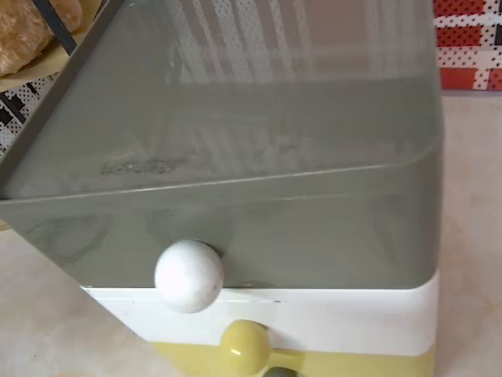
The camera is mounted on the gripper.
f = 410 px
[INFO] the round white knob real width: 0.028 metres
